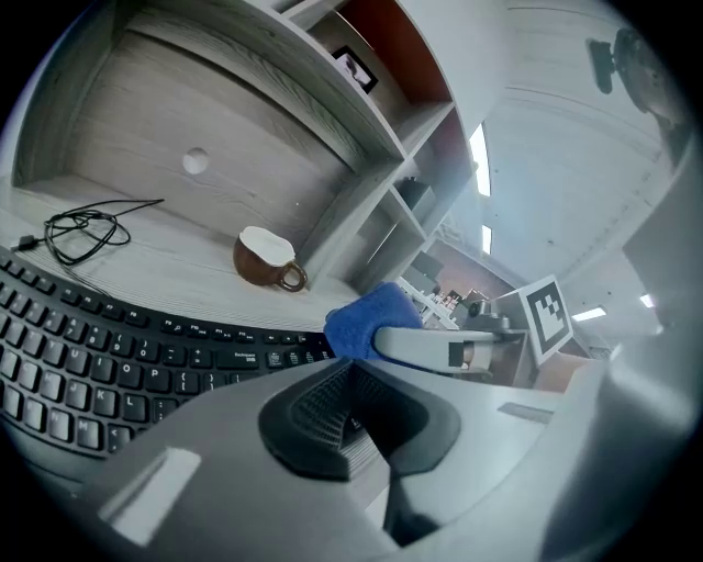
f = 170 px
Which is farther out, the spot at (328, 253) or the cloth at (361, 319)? spot at (328, 253)
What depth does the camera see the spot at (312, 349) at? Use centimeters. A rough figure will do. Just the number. 17
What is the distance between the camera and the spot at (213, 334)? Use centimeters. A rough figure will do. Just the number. 11
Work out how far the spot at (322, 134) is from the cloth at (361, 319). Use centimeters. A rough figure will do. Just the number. 36
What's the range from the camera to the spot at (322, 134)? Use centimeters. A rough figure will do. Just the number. 27
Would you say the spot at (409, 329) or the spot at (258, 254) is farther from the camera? spot at (258, 254)
